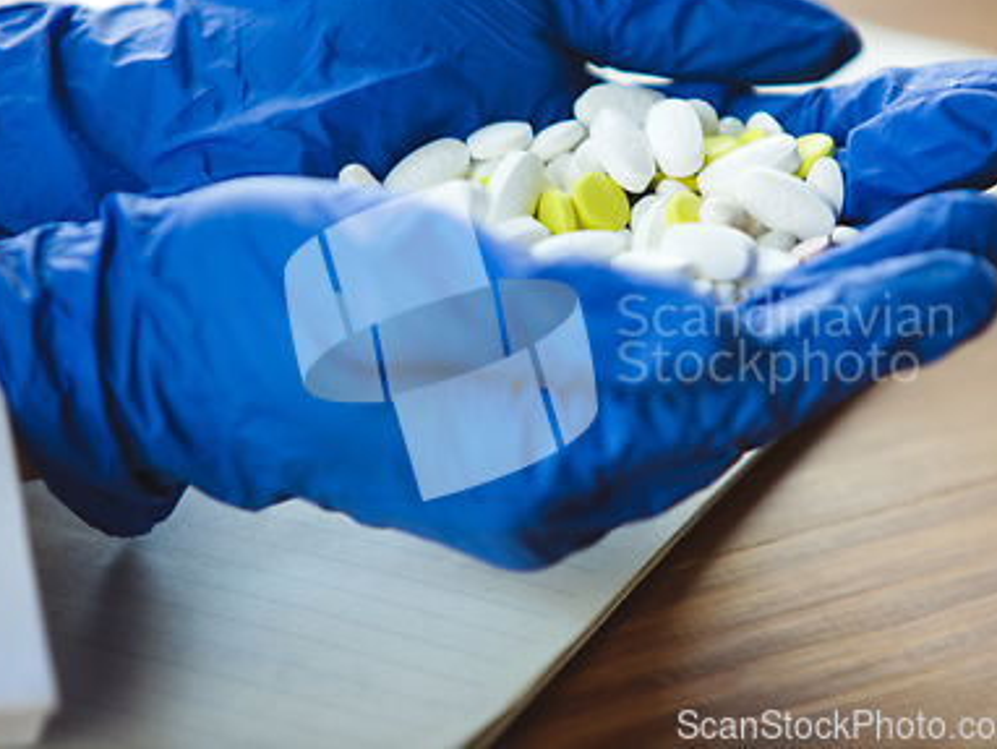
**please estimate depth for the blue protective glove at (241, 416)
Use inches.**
11.4 in

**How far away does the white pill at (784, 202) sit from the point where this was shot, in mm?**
314 mm

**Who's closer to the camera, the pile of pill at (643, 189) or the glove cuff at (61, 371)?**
the glove cuff

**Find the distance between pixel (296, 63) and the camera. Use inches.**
13.8 in

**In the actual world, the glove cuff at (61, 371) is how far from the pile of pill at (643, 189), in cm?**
12.9 cm

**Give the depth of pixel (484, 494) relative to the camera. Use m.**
0.288 m

